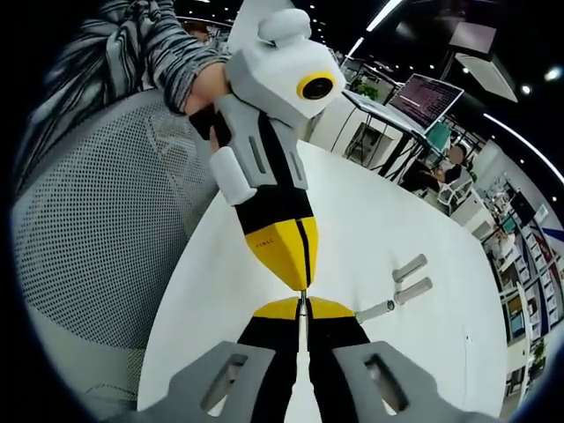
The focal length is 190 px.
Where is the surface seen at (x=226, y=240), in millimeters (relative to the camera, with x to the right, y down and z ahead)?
(-84, 31, 222)

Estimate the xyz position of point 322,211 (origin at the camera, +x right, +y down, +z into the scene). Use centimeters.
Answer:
(4.9, -0.6, 31.7)

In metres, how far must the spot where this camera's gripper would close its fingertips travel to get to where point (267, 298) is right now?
0.080

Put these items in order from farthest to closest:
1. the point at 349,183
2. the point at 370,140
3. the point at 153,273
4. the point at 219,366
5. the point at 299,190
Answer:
the point at 370,140
the point at 349,183
the point at 153,273
the point at 299,190
the point at 219,366

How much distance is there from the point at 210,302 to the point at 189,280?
0.110 feet

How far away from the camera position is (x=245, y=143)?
9.8 cm

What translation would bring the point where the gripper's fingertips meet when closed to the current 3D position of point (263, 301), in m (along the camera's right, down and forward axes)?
(-0.037, 0.033, 0.063)

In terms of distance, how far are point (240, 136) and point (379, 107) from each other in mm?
642

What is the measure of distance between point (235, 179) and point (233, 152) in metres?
0.016

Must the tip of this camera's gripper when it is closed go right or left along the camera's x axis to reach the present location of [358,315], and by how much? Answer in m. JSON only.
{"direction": "right", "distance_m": 0.077}

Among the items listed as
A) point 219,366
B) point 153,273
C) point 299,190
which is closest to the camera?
point 219,366

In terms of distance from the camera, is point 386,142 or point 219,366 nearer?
point 219,366

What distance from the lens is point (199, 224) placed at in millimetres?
223

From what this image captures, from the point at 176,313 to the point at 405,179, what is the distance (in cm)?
246.9

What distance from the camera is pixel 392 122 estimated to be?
1.419ft

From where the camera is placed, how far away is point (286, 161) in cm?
13.5

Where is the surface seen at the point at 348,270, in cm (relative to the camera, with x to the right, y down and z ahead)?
(8.0, 8.0, 25.3)

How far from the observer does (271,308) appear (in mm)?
91

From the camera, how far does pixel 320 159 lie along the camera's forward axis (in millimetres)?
443

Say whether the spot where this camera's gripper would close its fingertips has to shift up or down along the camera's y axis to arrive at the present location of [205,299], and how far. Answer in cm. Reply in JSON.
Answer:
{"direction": "down", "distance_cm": 2.7}

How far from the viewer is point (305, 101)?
0.117 meters

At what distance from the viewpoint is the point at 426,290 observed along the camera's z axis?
198 millimetres

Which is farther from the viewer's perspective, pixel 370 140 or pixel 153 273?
pixel 370 140

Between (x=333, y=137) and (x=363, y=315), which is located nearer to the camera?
(x=363, y=315)

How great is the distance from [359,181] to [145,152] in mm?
440

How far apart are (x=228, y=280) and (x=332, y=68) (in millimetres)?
220

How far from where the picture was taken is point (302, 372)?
0.473 ft
